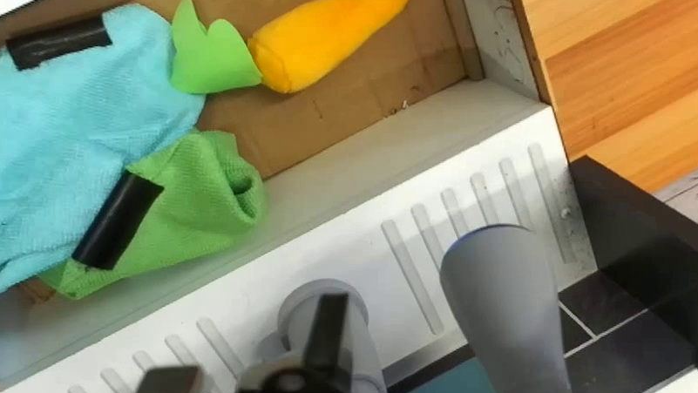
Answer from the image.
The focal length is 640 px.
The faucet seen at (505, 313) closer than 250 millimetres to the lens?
yep
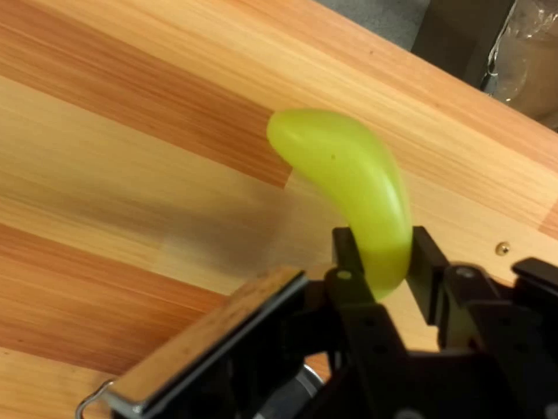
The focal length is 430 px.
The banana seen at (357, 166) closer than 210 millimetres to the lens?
yep
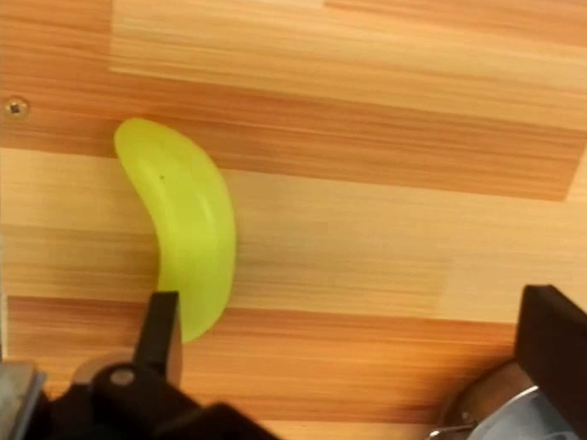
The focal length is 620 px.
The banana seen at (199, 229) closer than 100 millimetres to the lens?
nope
